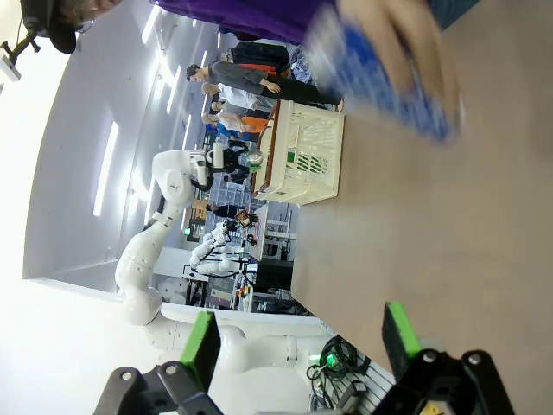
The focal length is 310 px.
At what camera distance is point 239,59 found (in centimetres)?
417.3

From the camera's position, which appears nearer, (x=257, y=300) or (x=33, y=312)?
(x=33, y=312)

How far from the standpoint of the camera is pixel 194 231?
5.99m

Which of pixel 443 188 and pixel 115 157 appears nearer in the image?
pixel 443 188

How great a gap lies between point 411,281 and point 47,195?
8.404ft

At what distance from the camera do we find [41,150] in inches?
74.89

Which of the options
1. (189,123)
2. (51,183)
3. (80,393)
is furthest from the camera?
(189,123)

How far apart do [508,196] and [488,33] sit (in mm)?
237

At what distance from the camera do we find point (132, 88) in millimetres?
3377

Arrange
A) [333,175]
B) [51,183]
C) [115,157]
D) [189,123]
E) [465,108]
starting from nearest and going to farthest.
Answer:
1. [465,108]
2. [333,175]
3. [51,183]
4. [115,157]
5. [189,123]

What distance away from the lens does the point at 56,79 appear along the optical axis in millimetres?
1905

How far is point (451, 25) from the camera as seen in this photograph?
15.32 inches

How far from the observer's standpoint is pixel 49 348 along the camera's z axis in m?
1.73

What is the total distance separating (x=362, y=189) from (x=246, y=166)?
0.41m

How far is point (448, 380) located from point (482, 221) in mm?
326

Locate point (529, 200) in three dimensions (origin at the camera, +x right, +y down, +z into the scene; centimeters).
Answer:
(28.2, -1.8, 25.5)

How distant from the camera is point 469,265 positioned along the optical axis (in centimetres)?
34.1

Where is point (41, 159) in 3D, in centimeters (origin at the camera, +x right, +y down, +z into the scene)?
(-171.3, -43.4, 191.9)

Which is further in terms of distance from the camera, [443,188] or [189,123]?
[189,123]

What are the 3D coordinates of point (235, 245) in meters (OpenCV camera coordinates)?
(-0.413, 0.354, 3.922)

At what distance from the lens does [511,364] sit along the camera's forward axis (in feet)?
0.77

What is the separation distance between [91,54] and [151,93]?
1.78 metres

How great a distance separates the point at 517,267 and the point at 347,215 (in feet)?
1.79
